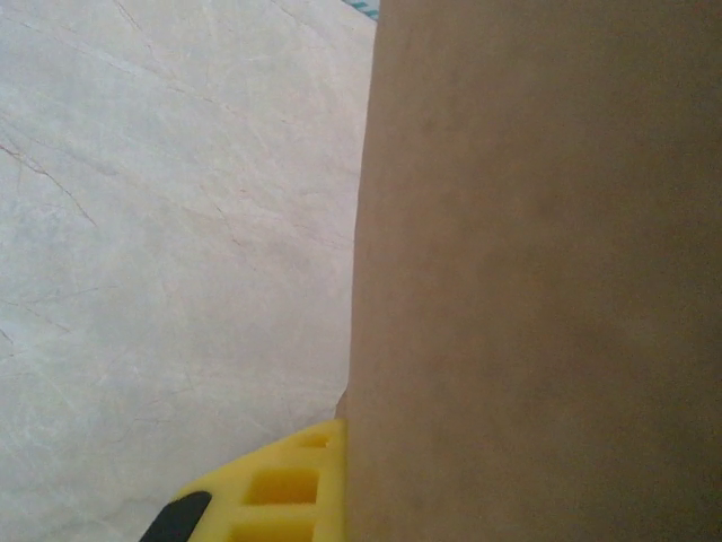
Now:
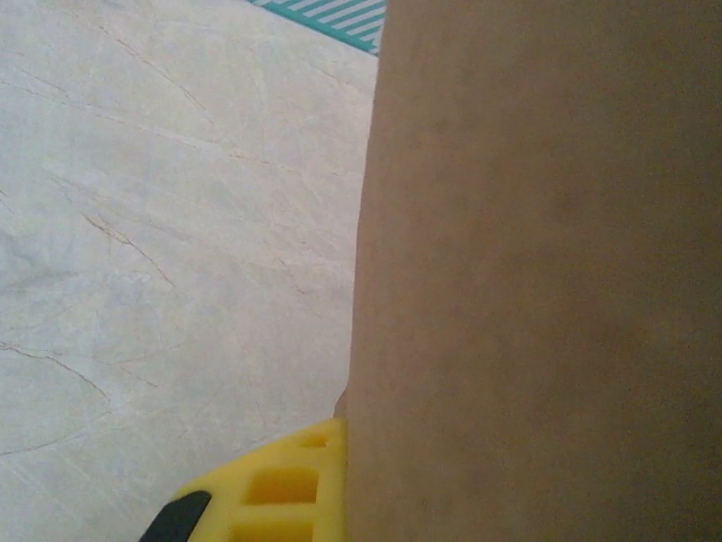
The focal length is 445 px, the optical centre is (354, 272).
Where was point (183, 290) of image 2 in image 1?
[105, 230]
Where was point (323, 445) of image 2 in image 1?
on the gripper
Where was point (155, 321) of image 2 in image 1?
[70, 260]
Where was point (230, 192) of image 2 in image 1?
[166, 128]
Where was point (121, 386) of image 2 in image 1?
[27, 328]
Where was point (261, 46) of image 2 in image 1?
out of view
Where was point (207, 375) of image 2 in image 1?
[126, 322]
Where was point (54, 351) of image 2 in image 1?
out of view
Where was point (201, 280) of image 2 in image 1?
[126, 221]
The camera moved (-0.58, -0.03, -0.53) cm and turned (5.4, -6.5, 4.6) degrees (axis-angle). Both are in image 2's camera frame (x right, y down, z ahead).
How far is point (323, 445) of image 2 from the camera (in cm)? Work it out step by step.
Match in image 1: it moves with the camera, so can't triangulate
Depth by eye ~ 7.8 cm
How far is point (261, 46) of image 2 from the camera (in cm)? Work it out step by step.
Match in image 1: out of view, so can't triangulate
Depth by eye ~ 30.3 cm
